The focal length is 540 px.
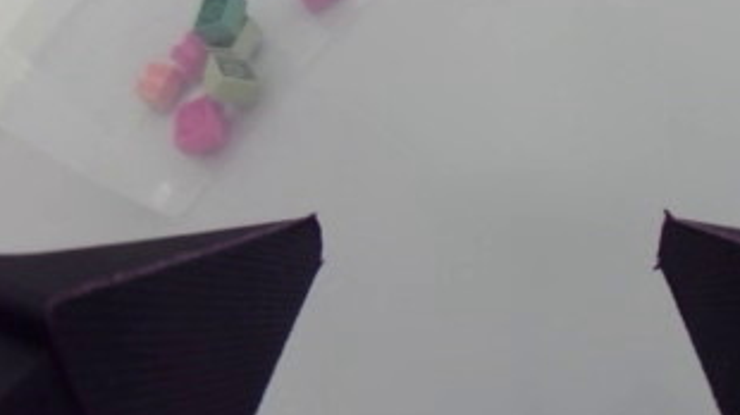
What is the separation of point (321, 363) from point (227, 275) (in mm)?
205

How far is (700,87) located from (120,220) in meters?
0.396

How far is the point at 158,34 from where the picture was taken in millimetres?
259

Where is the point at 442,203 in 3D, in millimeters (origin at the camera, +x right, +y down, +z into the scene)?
(38, -2, 281)

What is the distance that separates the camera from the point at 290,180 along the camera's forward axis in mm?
330

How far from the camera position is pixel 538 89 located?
28.4cm

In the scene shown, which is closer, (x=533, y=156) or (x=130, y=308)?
(x=130, y=308)

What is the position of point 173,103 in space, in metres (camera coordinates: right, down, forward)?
(-0.114, -0.053, 0.291)

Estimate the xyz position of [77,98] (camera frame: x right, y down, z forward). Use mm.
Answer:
(-153, -46, 246)

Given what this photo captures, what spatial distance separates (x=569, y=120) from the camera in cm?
26.9

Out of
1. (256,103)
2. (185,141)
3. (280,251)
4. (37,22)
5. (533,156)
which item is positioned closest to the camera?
(280,251)

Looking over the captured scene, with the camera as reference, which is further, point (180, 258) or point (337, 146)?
point (337, 146)

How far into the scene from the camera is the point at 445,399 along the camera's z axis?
242mm

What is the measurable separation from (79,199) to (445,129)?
0.316 m

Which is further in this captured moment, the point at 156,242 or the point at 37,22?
the point at 37,22

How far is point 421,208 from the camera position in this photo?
28.5 cm

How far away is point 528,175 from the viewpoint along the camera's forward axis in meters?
0.266

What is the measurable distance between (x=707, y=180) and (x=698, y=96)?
0.050 metres

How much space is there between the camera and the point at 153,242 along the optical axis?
7.9 cm

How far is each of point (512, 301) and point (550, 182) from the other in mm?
64

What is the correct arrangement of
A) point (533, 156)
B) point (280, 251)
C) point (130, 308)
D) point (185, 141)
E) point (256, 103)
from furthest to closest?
1. point (256, 103)
2. point (185, 141)
3. point (533, 156)
4. point (280, 251)
5. point (130, 308)

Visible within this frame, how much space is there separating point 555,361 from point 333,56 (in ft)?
0.794

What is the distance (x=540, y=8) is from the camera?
306 mm
